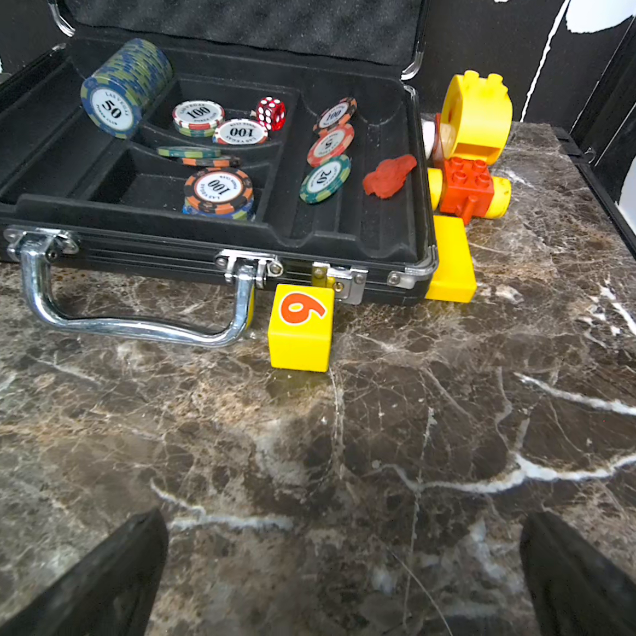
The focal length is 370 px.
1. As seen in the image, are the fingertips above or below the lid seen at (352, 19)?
below
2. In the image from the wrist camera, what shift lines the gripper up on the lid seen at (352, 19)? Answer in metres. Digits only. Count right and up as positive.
(0.008, 0.153)
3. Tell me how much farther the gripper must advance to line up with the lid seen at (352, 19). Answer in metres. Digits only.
0.285
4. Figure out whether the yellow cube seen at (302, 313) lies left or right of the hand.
left
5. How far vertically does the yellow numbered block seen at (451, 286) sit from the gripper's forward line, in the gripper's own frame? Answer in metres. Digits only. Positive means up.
0.012
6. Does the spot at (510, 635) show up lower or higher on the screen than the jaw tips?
lower
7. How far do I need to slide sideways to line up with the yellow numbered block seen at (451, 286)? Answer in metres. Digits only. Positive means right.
0.060
